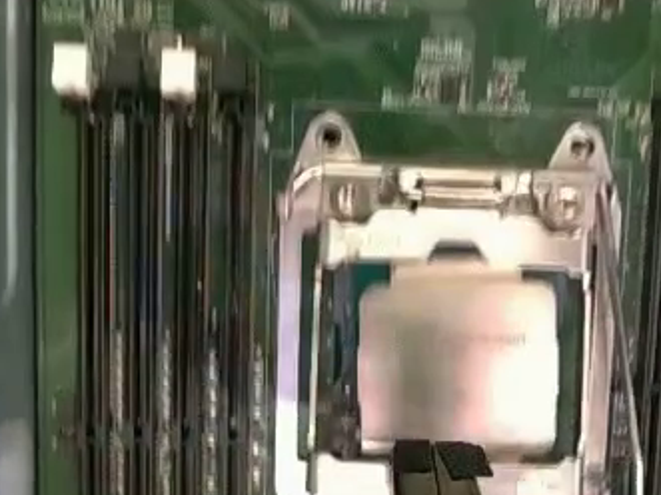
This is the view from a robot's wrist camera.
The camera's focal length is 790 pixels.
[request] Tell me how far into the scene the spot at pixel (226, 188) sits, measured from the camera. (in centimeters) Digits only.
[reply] 17.3
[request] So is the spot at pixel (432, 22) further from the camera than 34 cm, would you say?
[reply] No.
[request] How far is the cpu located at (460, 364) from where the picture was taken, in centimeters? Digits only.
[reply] 17.4
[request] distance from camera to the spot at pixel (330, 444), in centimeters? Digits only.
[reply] 18.1
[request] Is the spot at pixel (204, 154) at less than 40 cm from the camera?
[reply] Yes.
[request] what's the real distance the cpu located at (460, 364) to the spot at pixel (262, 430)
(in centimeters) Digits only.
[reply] 4.7
